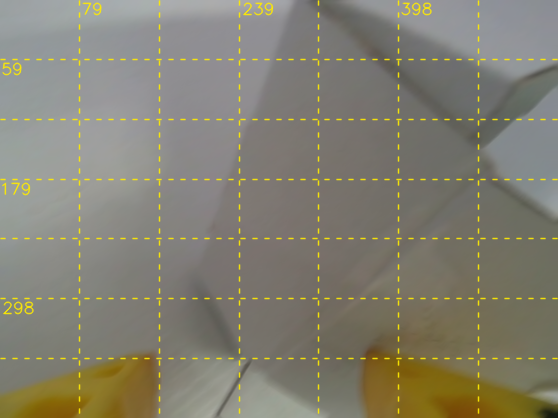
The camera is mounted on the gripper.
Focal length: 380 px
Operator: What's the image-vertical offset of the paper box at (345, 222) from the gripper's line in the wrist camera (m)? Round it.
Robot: 0.04 metres up
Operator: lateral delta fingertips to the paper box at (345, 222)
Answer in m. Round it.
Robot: 0.02 metres to the right
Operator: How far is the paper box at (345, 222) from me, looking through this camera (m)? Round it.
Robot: 0.08 metres
